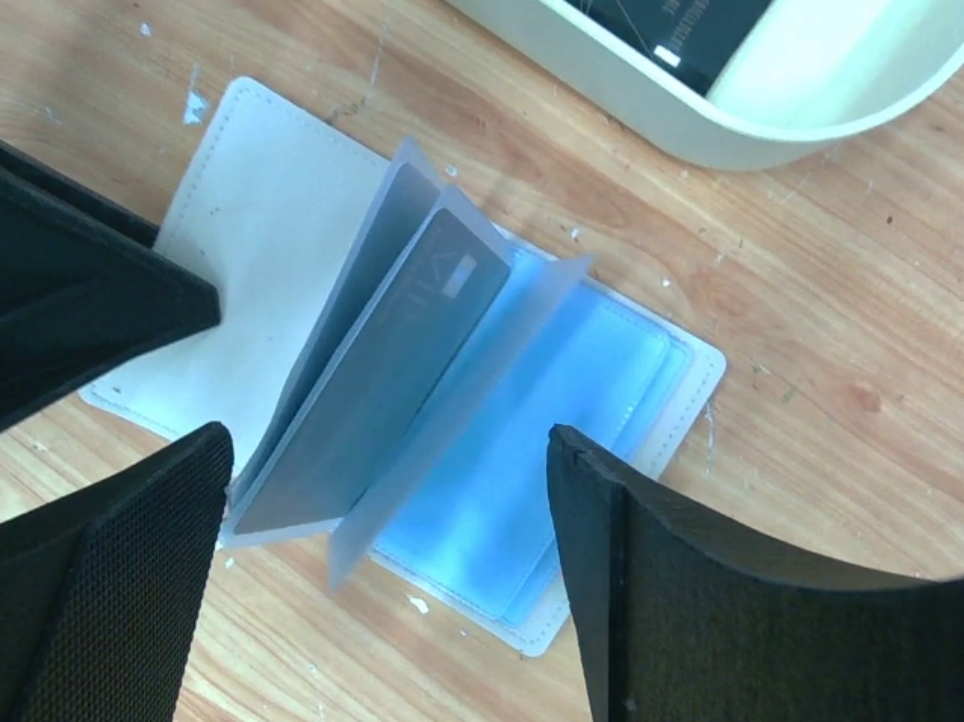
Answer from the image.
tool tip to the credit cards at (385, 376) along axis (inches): 0.6
